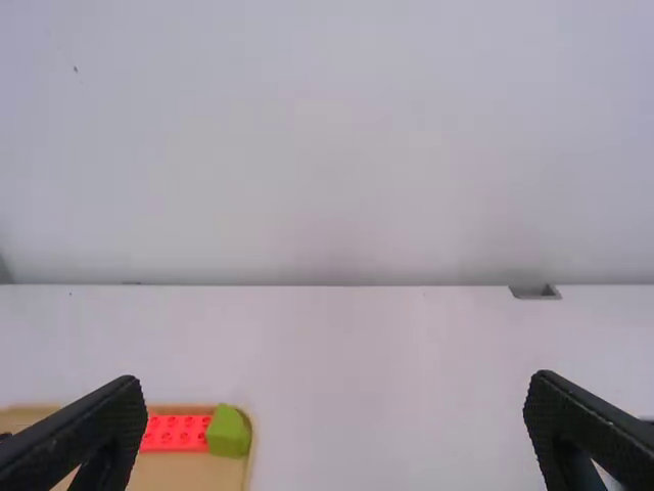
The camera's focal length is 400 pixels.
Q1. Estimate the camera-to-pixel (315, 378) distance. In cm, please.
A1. Roughly 43.1 cm.

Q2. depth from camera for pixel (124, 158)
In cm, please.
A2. Roughly 48.8 cm.

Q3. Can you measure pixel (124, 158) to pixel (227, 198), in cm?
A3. Roughly 13.2 cm.

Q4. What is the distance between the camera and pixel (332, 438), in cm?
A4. Roughly 37.5 cm.

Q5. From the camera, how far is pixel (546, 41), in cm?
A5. Roughly 42.3 cm.

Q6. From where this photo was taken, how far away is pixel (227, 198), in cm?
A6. Roughly 51.8 cm.

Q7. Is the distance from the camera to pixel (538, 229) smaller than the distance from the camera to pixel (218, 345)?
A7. No.

